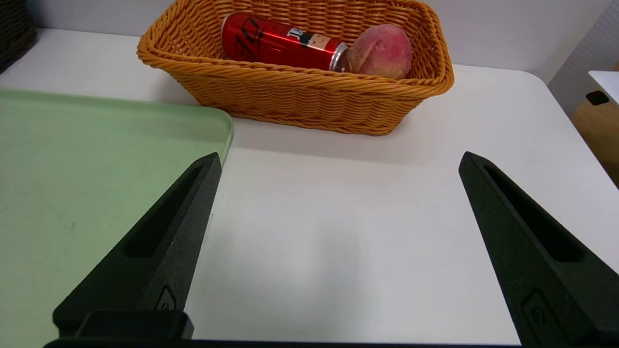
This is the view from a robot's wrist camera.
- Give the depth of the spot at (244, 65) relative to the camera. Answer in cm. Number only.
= 28.3
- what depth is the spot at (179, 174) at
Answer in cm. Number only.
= 30.8
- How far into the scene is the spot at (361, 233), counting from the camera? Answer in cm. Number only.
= 27.8
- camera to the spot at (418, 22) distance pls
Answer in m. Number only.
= 0.381
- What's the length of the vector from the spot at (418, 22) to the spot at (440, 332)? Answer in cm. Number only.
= 34.0
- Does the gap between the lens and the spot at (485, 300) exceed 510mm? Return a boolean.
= False
